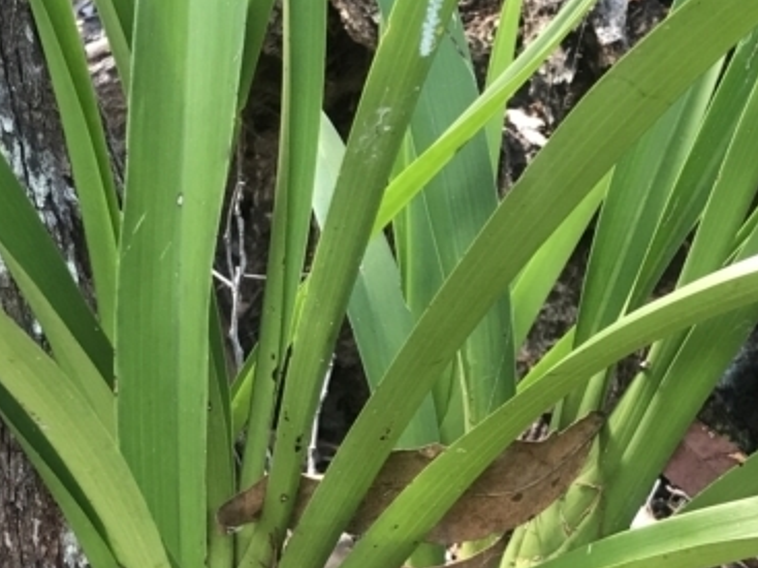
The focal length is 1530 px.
| the dry brown leaf sheath at column 478, row 505 width (real) | 3 cm. |
| the dry brown leaf sheath at column 478, row 505 depth value | 49 cm. |
| the dry brown leaf sheath at column 478, row 505 major axis length | 11 cm. |
